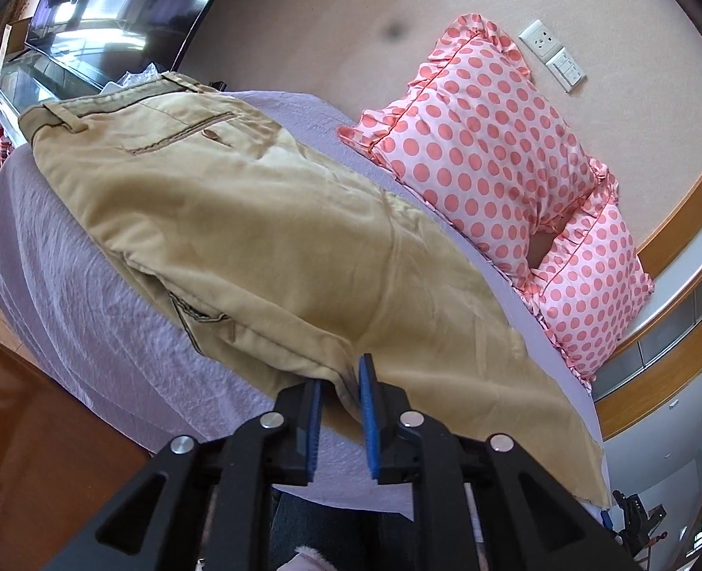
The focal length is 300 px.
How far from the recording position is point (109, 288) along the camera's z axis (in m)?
0.09

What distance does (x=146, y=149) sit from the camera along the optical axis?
111 millimetres

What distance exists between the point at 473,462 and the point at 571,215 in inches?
28.06

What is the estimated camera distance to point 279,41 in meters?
0.47

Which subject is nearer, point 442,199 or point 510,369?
point 510,369

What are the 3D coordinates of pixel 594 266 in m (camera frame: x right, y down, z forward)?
(0.534, -0.045, 0.482)

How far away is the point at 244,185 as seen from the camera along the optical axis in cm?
12.5

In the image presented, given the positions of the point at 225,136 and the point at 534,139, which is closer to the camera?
the point at 225,136

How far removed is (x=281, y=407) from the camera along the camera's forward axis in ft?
0.27

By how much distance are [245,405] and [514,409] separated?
0.762 ft

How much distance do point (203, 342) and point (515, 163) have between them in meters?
0.55

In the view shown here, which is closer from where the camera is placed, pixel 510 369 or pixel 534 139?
pixel 510 369

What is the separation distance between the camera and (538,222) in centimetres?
52.8

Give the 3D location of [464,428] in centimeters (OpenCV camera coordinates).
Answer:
(8.0, 9.9, 17.8)

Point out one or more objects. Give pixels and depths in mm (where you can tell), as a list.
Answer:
- pants (257, 229): 116 mm
- bed (80, 324)

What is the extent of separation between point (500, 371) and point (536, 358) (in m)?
0.20

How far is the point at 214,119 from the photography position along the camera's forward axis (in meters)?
0.17

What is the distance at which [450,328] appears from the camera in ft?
0.73
